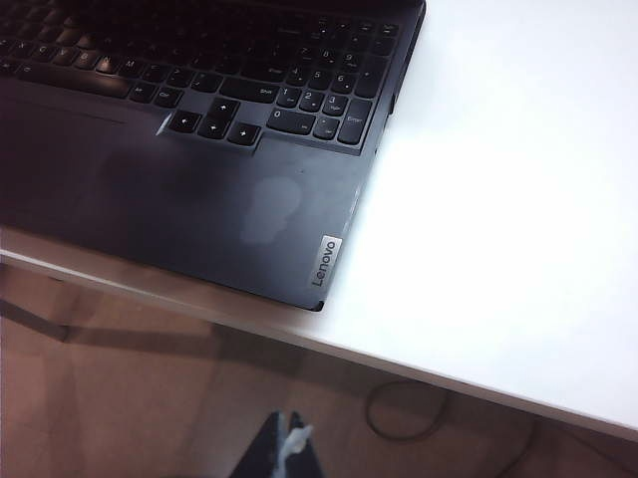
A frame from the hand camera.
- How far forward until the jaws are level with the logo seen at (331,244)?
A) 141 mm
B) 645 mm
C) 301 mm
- A
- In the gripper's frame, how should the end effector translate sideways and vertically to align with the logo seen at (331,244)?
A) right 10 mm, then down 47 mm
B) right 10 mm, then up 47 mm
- A
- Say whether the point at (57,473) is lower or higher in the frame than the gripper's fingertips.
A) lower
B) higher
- A
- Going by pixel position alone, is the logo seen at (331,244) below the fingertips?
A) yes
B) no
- B
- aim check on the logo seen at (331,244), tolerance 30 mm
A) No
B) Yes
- A
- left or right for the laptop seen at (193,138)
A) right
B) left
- B
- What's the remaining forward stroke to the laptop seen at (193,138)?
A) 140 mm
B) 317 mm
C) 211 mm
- C
